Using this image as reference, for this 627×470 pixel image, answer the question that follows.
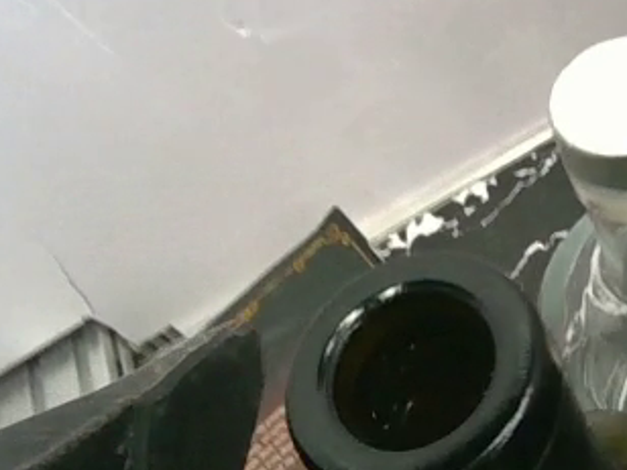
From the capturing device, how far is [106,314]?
547 millimetres

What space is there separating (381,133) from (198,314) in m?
0.160

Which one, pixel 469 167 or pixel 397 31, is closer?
pixel 397 31

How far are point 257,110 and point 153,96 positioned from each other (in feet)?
0.167

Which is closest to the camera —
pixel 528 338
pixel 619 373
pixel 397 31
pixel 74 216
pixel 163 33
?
pixel 528 338

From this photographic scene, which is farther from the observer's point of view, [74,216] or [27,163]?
[74,216]

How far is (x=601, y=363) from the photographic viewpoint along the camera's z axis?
0.764 ft

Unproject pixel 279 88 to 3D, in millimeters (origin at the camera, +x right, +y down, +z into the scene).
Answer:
(-15, -74, 465)

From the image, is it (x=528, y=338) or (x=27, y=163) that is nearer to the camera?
(x=528, y=338)

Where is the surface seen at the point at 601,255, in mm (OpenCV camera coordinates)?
(73, 5, 218)

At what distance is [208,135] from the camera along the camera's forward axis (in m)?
0.474

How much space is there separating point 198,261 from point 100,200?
0.071 meters

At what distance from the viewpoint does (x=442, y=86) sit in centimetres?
49.0

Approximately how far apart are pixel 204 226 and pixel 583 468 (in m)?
0.416

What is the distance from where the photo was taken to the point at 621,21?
48.7 cm

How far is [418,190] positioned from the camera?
0.504 meters

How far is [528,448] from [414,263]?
29mm

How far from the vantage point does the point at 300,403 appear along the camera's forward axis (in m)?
0.113

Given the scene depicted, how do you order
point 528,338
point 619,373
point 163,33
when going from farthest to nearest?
point 163,33 > point 619,373 > point 528,338

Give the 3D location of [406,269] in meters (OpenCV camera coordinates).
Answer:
(0.012, 0.005, 0.117)

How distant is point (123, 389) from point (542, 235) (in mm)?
356

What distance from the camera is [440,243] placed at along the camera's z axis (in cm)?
47.3

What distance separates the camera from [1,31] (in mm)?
409
